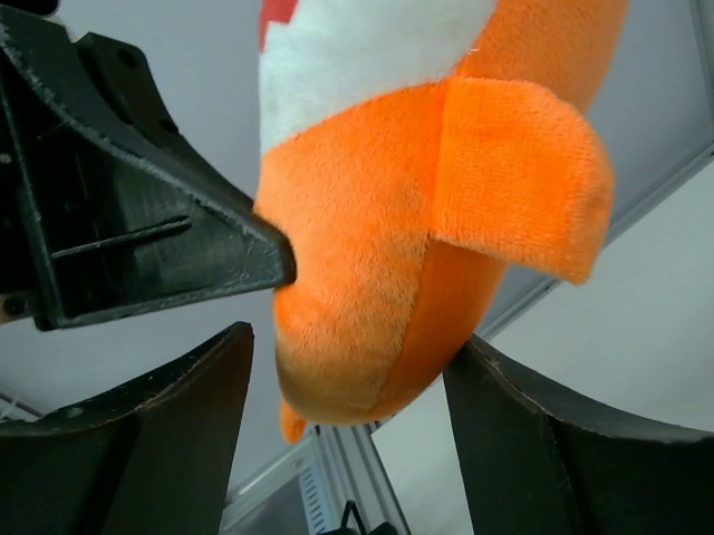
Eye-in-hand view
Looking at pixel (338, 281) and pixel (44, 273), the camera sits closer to pixel (338, 281).
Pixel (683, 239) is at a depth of 21.6 in.
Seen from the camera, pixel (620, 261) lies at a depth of 22.9 in.
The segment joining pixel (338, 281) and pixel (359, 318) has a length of 0.4 in.
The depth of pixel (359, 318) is 4.2 in.
